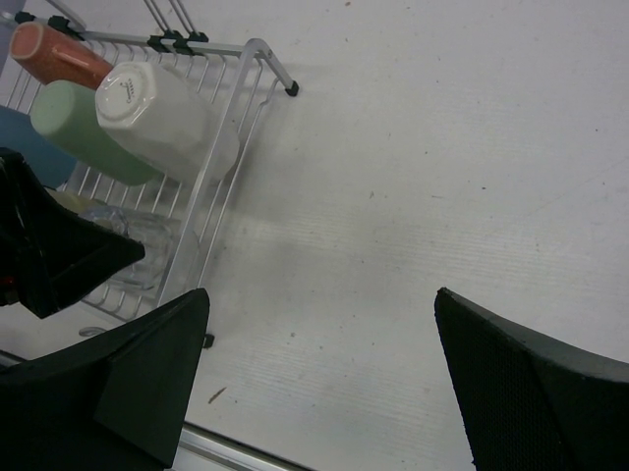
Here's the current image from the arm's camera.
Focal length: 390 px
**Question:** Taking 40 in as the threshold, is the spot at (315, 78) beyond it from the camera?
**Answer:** no

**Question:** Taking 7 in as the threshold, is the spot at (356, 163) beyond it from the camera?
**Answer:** yes

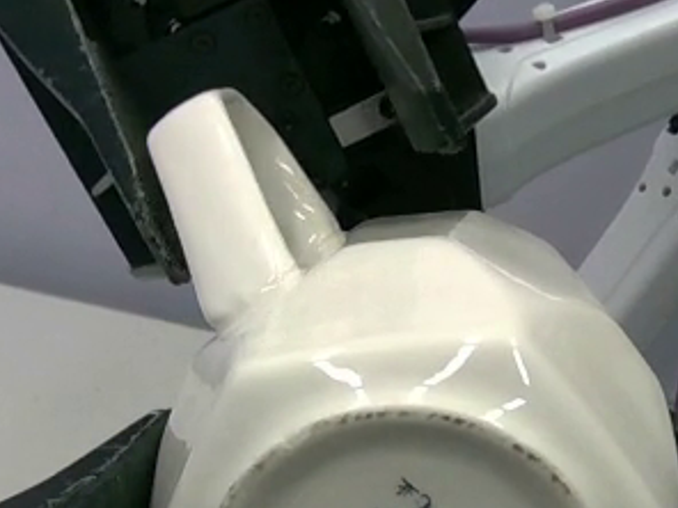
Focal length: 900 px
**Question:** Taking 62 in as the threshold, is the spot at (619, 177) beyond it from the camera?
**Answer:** no

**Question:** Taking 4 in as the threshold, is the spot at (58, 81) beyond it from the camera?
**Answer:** yes

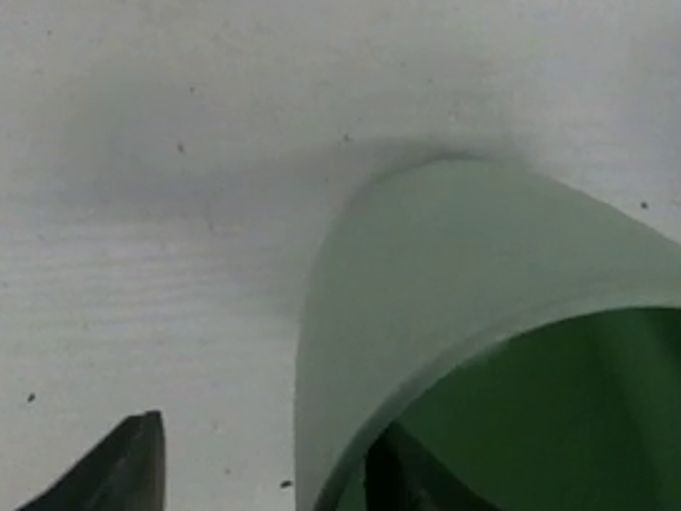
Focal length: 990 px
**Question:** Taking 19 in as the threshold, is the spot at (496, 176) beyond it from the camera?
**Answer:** no

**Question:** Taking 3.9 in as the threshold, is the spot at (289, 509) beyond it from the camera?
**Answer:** yes

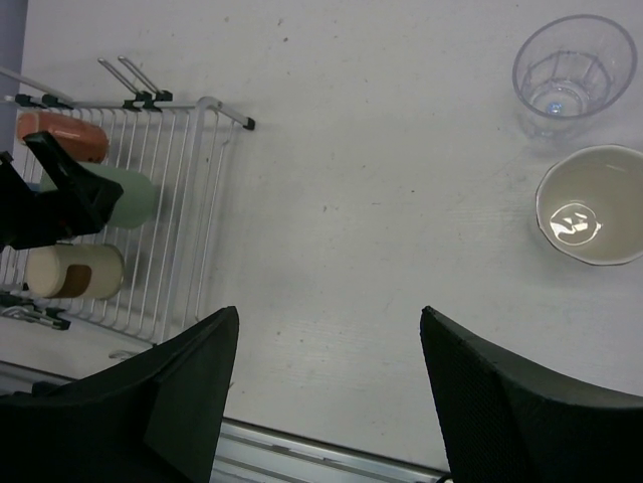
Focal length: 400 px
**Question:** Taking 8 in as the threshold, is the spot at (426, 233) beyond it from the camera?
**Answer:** yes

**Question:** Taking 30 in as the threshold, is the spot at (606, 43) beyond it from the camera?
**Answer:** no

